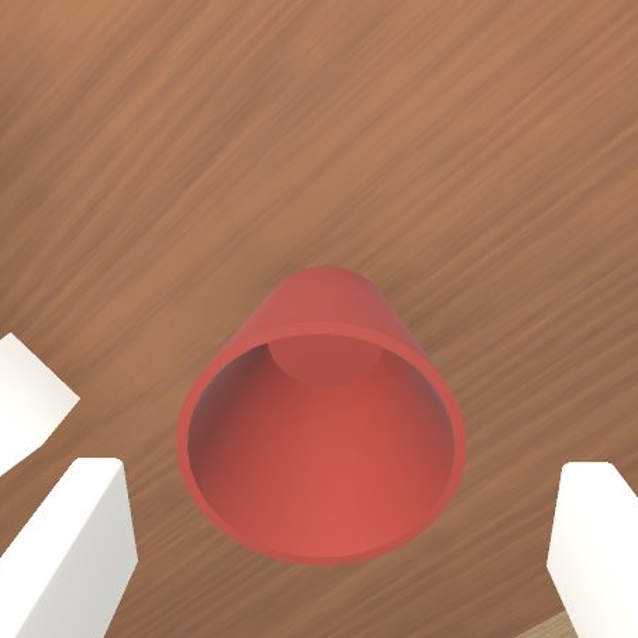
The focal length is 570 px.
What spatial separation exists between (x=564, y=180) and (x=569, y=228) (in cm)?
1.7

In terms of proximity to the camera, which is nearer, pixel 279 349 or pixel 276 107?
pixel 276 107

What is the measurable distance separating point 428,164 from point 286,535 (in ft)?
0.415

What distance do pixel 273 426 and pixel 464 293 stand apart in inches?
3.31

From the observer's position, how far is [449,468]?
0.474ft

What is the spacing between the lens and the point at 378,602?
26.8 cm

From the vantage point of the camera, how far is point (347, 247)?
20.3 centimetres

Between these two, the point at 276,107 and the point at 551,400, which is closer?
the point at 276,107

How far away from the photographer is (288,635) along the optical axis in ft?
0.913

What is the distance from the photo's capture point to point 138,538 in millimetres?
257

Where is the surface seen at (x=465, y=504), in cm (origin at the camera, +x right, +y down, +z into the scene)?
(6.4, 8.1, 24.5)

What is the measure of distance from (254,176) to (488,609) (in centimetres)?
22.5

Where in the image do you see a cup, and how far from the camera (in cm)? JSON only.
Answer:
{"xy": [321, 427], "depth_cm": 20.1}

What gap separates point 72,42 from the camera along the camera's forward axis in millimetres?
181

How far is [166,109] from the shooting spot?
0.614 feet

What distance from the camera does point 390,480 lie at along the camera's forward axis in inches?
6.65

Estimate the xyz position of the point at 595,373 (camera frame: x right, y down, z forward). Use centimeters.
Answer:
(10.8, 2.1, 21.9)
